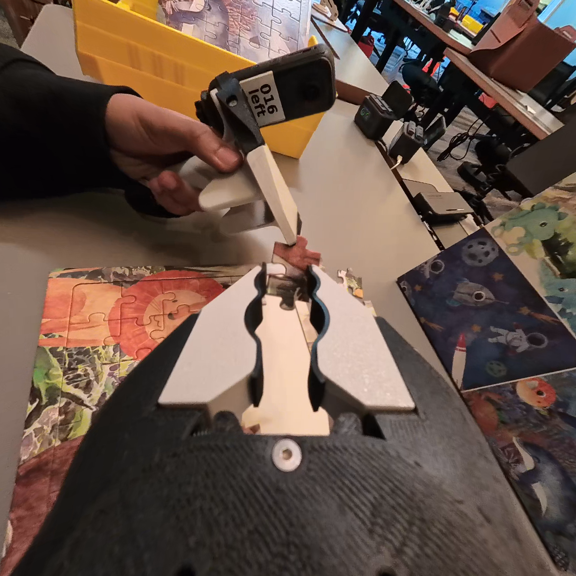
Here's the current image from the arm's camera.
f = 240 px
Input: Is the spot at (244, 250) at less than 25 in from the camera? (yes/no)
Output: yes
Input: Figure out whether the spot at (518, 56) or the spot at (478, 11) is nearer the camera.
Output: spot at (518, 56)
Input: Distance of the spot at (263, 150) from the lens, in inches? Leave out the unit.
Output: 5.9
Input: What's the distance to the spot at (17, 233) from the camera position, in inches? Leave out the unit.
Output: 7.8
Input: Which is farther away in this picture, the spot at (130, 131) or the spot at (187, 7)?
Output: spot at (187, 7)
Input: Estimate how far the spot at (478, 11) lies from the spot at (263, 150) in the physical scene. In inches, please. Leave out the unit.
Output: 282.5
